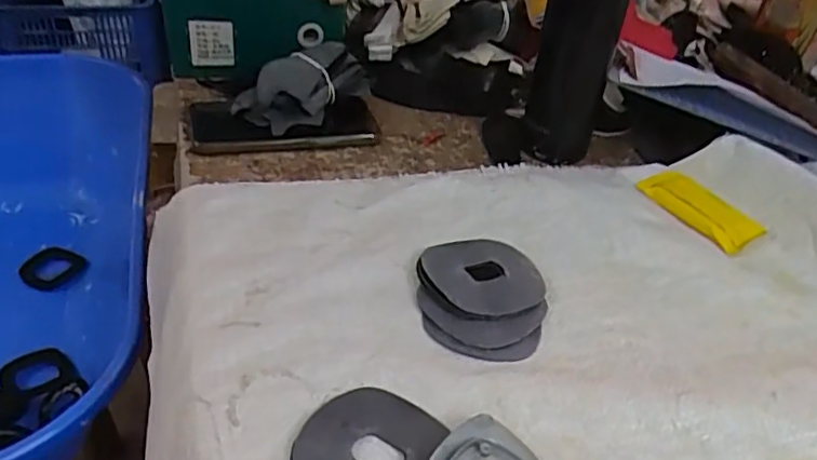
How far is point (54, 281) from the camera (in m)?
0.762
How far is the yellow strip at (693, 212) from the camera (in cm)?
54.7
